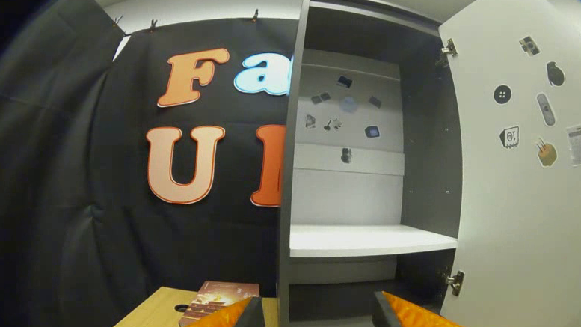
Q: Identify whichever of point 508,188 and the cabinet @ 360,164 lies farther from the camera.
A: cabinet @ 360,164
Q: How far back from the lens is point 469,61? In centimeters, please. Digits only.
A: 35.8
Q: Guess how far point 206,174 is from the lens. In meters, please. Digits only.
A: 0.778
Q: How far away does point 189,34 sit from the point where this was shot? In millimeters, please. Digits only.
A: 912
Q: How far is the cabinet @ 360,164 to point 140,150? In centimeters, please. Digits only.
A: 79.2
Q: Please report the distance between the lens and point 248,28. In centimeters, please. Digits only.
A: 93.4
